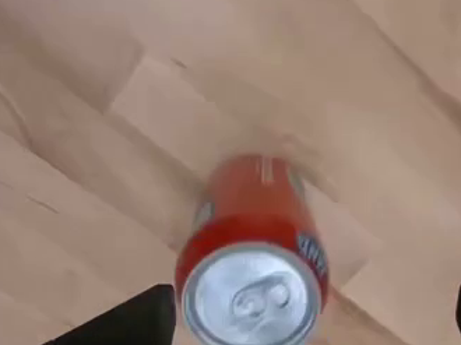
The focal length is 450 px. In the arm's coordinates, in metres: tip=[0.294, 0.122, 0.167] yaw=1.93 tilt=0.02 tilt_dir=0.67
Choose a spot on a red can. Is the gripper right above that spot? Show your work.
Red can: at (252, 266)
Spot straight below the gripper: (295, 145)
Offset right in the image ≈ -0.019 m
Offset up in the image ≈ -0.017 m
Image right, in the arm's axes = (cos(yaw), sin(yaw)) = (cos(1.93), sin(1.93)) = (-0.352, 0.936)
Image up, in the arm's axes = (-sin(yaw), cos(yaw)) = (-0.936, -0.352)
Move = offset right × image right + offset up × image up = -0.019 × (-0.352, 0.936) + (-0.017) × (-0.936, -0.352) = (0.023, -0.012) m
New position = tip + move = (0.294, 0.122) + (0.023, -0.012) = (0.317, 0.110) m
Distance to move = √(0.023² + (-0.012)²) = 0.026 m
Lined up (within 0.02 m)? 0.026 ≥ 0.02, so no
